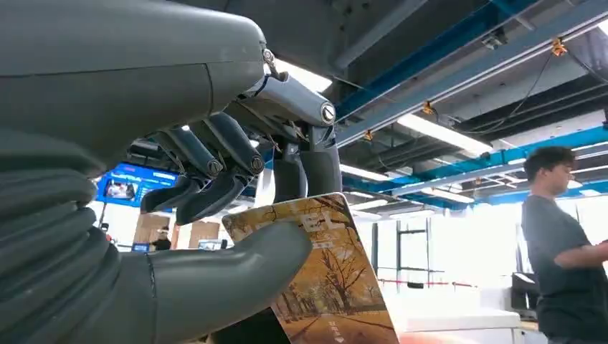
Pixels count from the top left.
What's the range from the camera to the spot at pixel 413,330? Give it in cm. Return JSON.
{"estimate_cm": 32.5}
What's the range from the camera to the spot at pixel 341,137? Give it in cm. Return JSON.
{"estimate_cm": 406.1}
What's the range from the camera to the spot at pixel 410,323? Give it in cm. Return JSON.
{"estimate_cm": 32.3}
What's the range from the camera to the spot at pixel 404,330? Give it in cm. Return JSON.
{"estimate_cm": 32.1}
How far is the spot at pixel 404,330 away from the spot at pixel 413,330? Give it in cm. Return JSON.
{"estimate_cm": 1.2}
